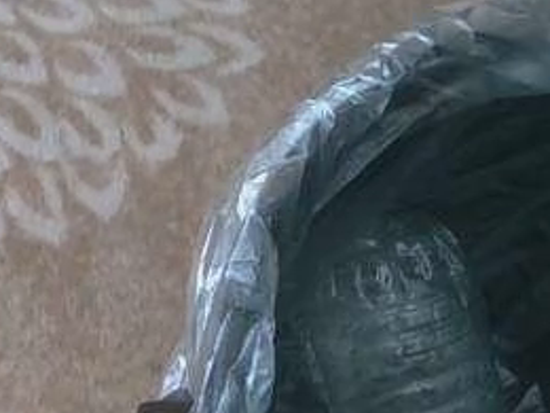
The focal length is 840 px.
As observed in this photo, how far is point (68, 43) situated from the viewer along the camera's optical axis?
559 mm

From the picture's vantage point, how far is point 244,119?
0.56m

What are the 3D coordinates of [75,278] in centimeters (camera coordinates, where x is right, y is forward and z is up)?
(-11.7, 47.8, -4.2)

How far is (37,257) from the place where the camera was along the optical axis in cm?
48.0

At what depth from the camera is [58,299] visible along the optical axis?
470 mm

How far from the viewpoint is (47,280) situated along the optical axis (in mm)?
474

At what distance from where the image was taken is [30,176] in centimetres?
50.5

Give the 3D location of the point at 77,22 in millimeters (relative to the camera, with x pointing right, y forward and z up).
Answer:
(-138, 570, 128)

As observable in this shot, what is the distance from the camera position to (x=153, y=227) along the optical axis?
50.4 cm

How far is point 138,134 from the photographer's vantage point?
21.04 inches

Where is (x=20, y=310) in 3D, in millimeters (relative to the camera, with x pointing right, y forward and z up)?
(-146, 462, -60)

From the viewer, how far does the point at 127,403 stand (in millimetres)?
449
